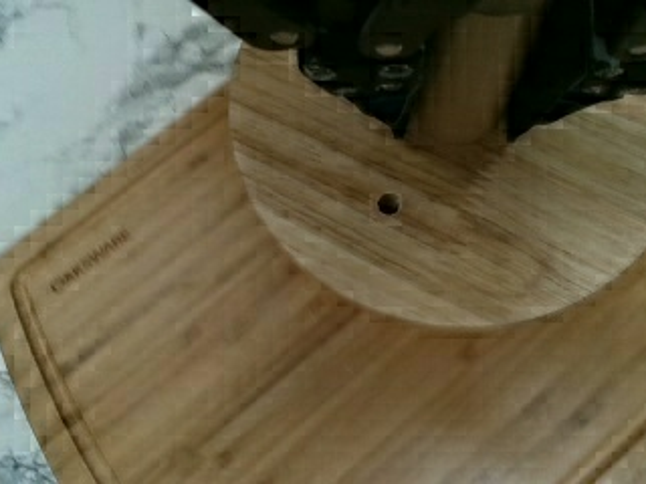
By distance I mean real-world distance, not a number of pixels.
distance from the spot at (x=57, y=339) to the spot at (x=239, y=321) is roughly 98 mm
Looking through the camera, the spot at (x=182, y=170) is about 348 mm away.
Measured from the camera, the spot at (x=128, y=79) is 403 mm away.
Going straight from the spot at (x=116, y=303) to the spot at (x=83, y=117) covers 138 mm.
